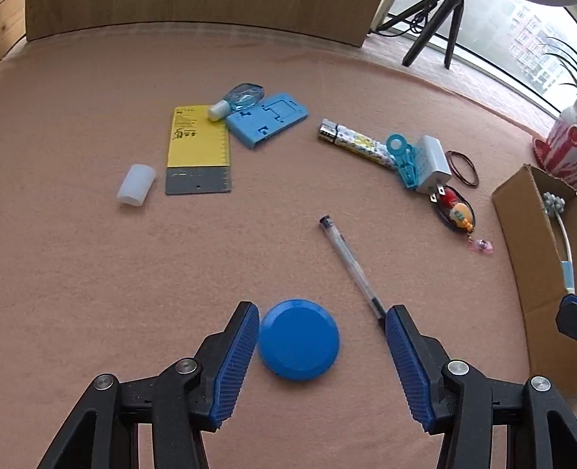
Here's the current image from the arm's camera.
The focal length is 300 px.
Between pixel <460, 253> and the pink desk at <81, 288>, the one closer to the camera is the pink desk at <81, 288>.
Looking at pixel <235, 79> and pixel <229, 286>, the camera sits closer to pixel <229, 286>.
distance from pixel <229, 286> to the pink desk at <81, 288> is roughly 10.4 centimetres
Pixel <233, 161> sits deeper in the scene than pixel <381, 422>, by 6.6 centimetres.
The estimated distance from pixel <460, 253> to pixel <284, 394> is 19.9 centimetres.
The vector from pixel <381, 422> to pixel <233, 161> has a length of 22.3 centimetres.
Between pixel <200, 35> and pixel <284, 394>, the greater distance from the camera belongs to pixel <200, 35>.
